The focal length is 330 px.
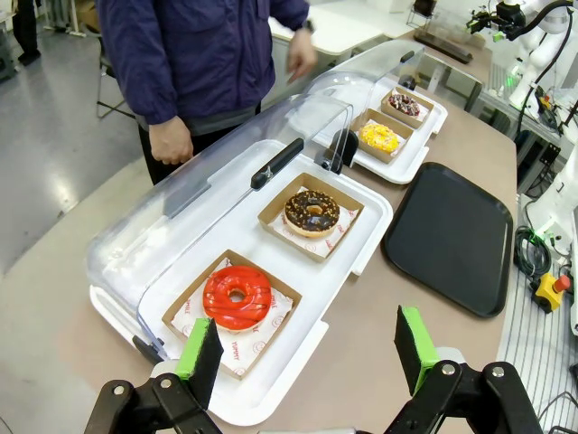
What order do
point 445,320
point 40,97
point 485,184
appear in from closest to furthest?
point 445,320 → point 485,184 → point 40,97

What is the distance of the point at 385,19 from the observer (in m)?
1.457

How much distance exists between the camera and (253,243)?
51.6 cm

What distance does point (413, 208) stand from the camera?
2.036 feet

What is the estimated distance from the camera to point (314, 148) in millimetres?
614

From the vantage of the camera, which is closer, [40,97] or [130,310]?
[130,310]

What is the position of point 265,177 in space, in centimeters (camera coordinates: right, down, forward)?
(-3.0, -5.8, 33.0)

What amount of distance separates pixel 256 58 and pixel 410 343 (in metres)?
0.663

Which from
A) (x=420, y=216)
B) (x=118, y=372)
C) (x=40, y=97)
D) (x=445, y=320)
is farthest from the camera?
(x=40, y=97)

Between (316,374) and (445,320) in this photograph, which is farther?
(445,320)

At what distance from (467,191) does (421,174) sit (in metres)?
0.118

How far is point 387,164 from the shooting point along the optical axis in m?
0.678

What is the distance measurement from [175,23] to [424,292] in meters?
0.632

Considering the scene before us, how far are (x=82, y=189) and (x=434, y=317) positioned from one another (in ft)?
6.011

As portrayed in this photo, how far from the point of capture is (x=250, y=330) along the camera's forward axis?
42.7 centimetres

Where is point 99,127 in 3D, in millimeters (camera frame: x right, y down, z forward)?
(-1356, -735, 1899)

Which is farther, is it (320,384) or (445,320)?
(445,320)

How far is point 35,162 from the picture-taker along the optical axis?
1643 millimetres

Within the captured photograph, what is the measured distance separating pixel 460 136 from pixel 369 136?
348 mm

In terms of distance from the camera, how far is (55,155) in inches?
66.84

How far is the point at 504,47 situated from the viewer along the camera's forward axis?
5.958 ft

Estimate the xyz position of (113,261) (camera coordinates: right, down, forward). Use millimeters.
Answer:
(-190, 29, 303)

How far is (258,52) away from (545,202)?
2.822 feet
